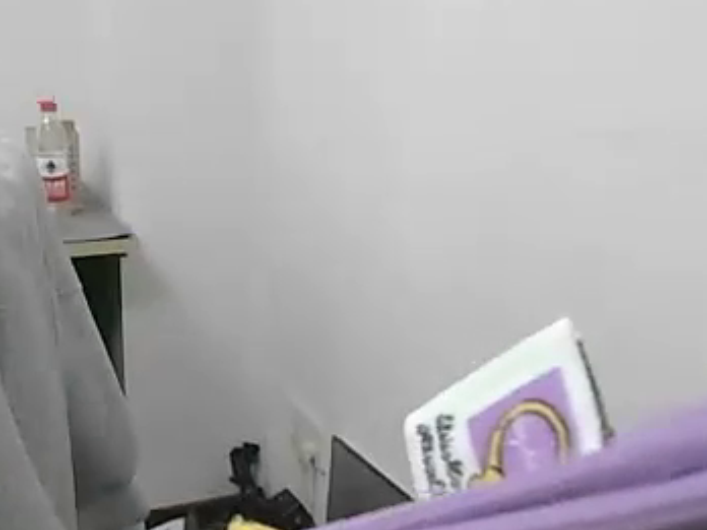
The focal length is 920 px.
Looking at this photo, what's the depth of point <53, 76>?
(A) 67 centimetres (B) 103 centimetres (C) 238 centimetres (D) 156 centimetres
(D)
How much distance separates the camera from point <488, 329>?
(A) 117 centimetres (B) 253 centimetres
(A)
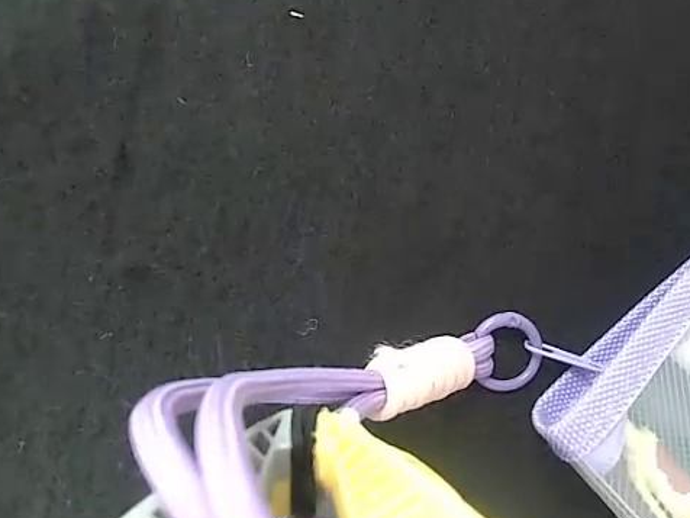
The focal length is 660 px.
Looking at this photo, what's the depth of point <680, 444>?
(A) 14 centimetres (B) 9 centimetres (C) 6 centimetres (D) 20 centimetres
(D)
How much distance separates the camera from point <541, 517>?
(A) 10 centimetres (B) 20 centimetres
(B)
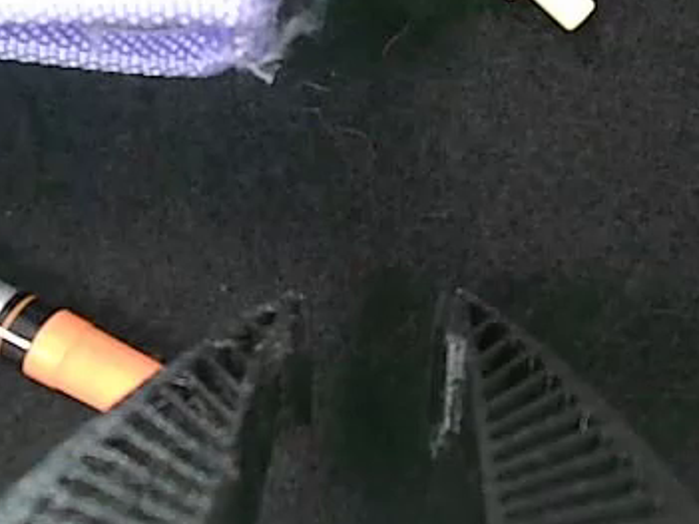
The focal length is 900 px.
Looking at this photo, what's the depth of point <381, 84>?
(A) 7 centimetres (B) 14 centimetres (C) 2 centimetres (D) 3 centimetres
(B)
How much distance separates the camera from the black felt counter at pixel <642, 176>?
(A) 14 centimetres (B) 10 centimetres (C) 20 centimetres (D) 29 centimetres
(A)
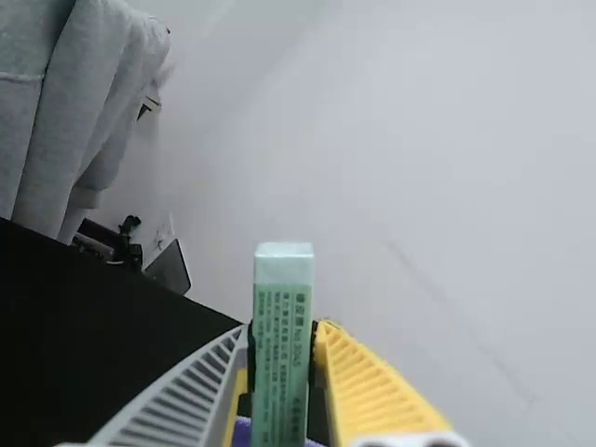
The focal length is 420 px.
Looking at this photo, what's the depth of point <39, 83>?
(A) 40 centimetres (B) 24 centimetres
(A)
How much distance separates the camera from the green eraser at pixel <281, 345>?
(A) 12 centimetres (B) 26 centimetres
(A)
